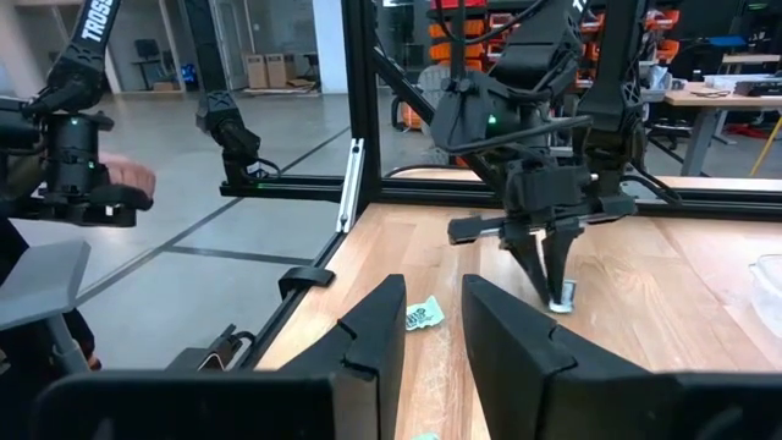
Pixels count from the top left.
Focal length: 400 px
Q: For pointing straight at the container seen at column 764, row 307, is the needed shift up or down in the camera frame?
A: down
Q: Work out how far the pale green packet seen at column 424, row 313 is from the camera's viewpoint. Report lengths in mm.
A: 390
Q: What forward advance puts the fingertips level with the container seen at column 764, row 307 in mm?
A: 219
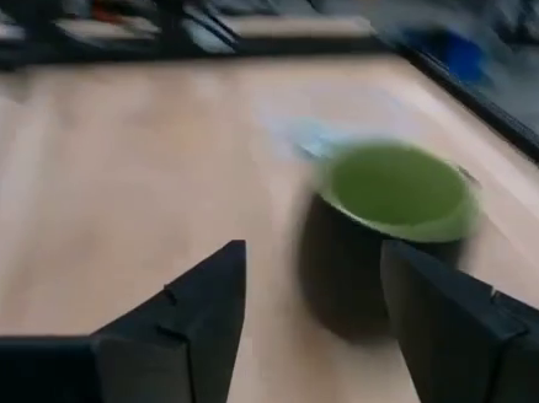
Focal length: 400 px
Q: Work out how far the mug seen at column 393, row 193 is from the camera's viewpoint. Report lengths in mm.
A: 241
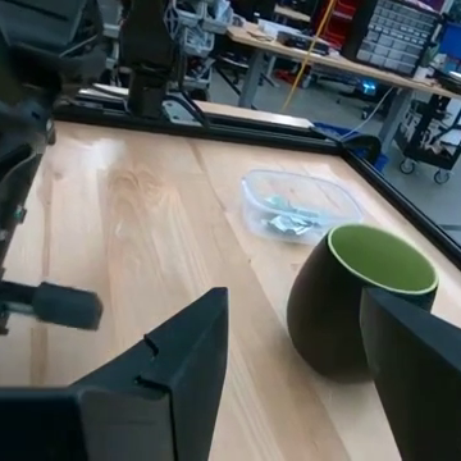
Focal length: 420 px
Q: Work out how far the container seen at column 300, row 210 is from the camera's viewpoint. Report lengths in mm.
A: 496
